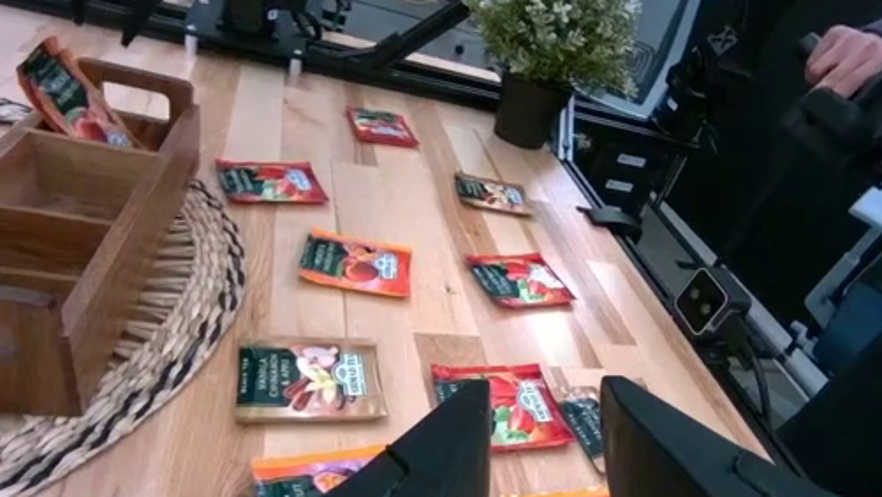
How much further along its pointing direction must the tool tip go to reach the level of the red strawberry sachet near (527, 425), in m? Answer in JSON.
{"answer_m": 0.194}
